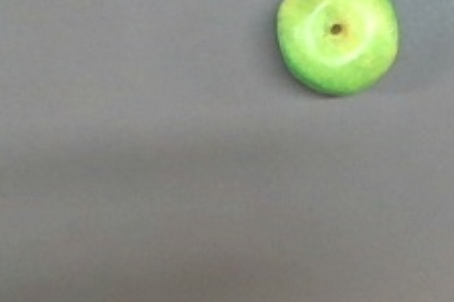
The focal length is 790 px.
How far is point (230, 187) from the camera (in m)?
0.576
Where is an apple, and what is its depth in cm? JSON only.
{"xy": [339, 39], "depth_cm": 49.0}
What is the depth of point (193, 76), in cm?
56.0
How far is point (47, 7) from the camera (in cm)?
55.3
